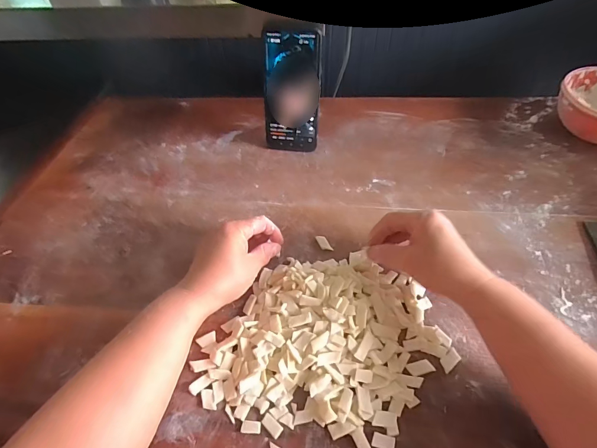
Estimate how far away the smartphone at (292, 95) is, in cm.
49.5
